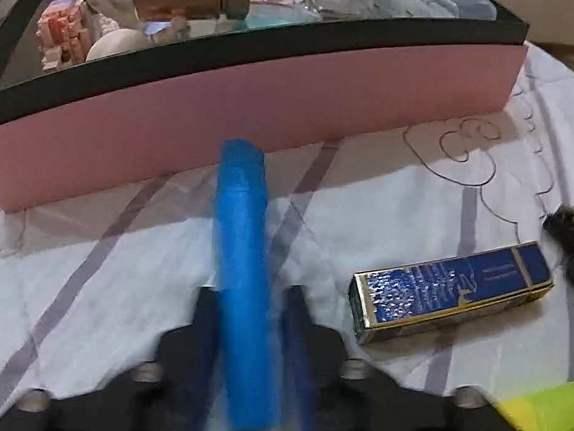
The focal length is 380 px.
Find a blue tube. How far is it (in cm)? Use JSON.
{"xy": [240, 199], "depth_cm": 12.4}
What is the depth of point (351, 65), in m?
0.140
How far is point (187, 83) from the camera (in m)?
0.129
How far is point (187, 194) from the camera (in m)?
0.149
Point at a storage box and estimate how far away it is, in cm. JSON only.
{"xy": [40, 138], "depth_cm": 12.7}
